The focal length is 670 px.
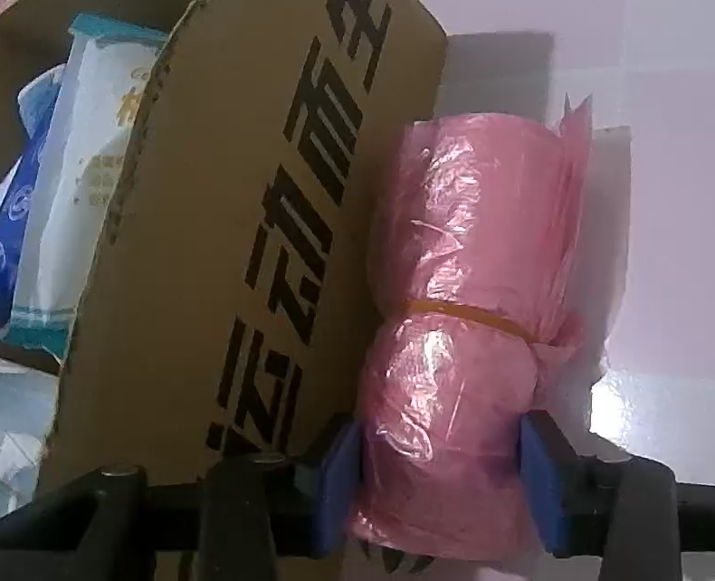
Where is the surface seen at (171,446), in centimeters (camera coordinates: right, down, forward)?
(-4.1, 3.4, 14.0)

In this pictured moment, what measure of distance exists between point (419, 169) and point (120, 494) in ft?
0.335

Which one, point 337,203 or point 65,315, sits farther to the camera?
point 65,315

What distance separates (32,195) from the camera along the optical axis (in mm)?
228

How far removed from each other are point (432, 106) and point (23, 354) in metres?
0.232

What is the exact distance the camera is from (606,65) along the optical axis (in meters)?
0.198

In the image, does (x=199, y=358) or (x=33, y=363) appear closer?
(x=199, y=358)

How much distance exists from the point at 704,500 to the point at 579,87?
155 mm

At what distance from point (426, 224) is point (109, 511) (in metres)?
0.094

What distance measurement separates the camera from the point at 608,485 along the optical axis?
0.293ft

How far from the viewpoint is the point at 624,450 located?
0.525 feet

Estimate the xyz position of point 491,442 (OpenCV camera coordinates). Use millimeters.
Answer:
(26, 30, 127)

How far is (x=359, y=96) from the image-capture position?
0.194m

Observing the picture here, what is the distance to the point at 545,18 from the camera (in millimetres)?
219

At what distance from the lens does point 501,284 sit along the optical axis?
13.8cm

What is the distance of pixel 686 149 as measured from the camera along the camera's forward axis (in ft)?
0.568

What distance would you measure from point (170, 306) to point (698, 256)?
0.132 m

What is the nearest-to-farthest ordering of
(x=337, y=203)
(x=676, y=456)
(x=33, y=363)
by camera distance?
(x=676, y=456) < (x=337, y=203) < (x=33, y=363)

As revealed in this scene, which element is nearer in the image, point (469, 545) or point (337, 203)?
point (469, 545)

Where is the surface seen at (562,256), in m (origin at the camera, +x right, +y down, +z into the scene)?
(0.046, -0.007, 0.146)

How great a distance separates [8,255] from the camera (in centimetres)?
23.8

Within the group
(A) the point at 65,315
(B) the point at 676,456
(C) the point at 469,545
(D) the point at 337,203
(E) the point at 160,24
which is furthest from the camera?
(E) the point at 160,24

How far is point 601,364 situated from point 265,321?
0.289 feet
